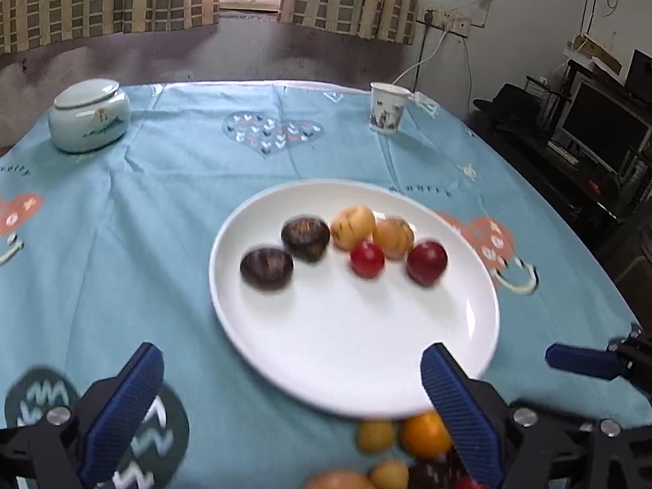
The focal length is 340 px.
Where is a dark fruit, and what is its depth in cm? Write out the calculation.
Position in the image: (267, 269)
Endpoints: (240, 268), (292, 268)
Size in the image = 292 − 240 = 52 px
Real size ≈ 4.3 cm
Distance = focal length × real size ÷ size in the image = 340 × 4.3 ÷ 52 = 28.1 cm
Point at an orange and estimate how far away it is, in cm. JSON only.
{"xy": [425, 438], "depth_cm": 18.2}
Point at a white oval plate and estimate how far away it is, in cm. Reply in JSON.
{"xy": [341, 340], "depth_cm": 26.0}
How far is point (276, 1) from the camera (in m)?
0.903
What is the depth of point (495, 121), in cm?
115.6
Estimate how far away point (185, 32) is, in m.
0.924
